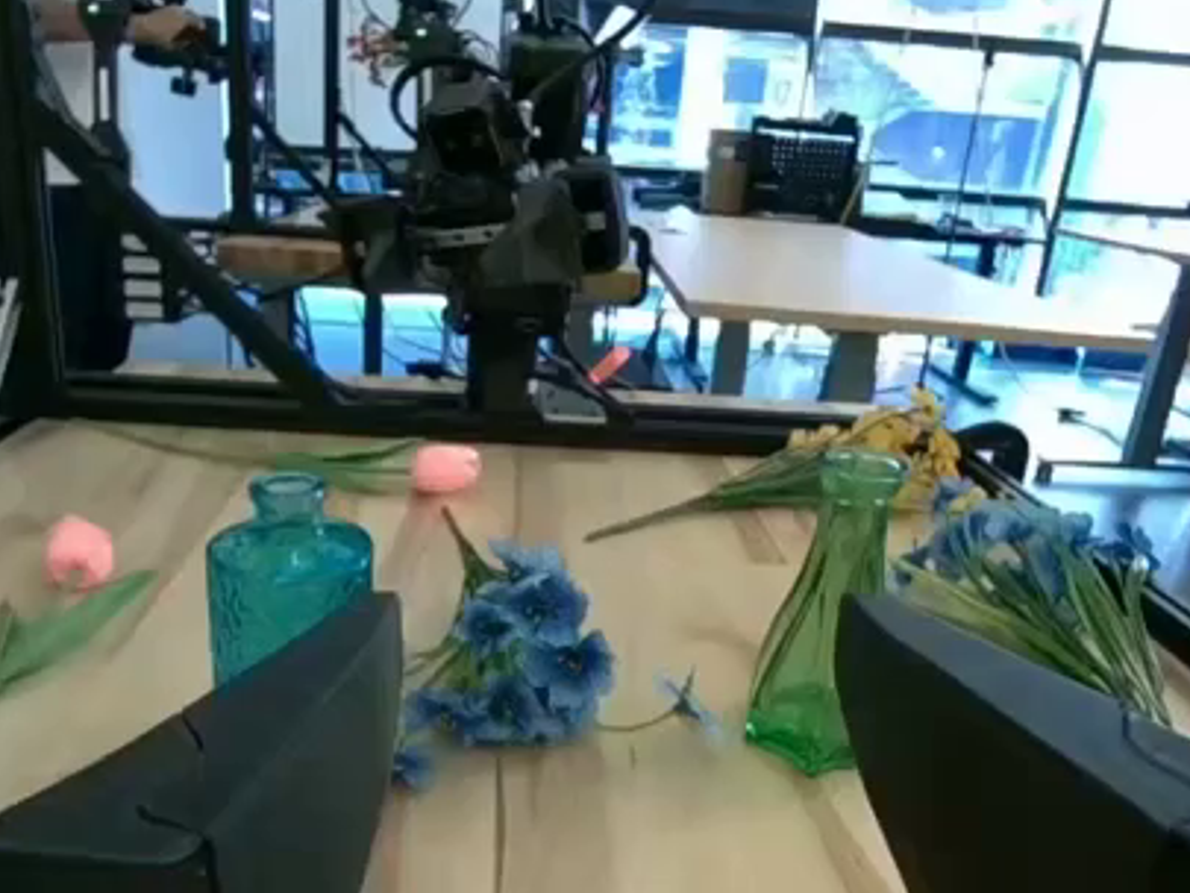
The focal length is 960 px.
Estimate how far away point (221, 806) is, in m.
0.060
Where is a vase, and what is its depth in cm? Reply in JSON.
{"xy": [797, 724], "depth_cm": 39.4}
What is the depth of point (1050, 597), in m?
0.502
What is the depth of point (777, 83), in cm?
440.9
